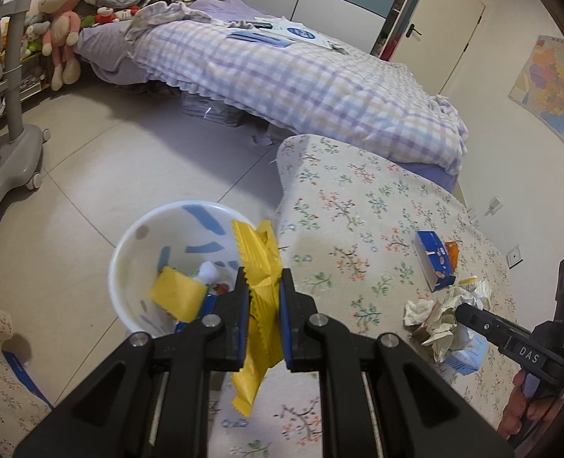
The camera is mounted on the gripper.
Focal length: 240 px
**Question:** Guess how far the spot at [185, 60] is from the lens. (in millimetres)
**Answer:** The depth is 526mm.

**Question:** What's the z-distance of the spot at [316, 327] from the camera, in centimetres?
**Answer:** Looks like 7.3cm.

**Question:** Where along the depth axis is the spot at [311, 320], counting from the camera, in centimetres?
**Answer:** That's 7.6cm.

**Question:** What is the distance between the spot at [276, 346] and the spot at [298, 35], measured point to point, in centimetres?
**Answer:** Roughly 98.7cm.

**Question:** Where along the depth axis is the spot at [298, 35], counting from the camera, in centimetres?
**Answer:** Estimated at 67.8cm.

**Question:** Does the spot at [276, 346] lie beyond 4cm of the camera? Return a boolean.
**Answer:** True

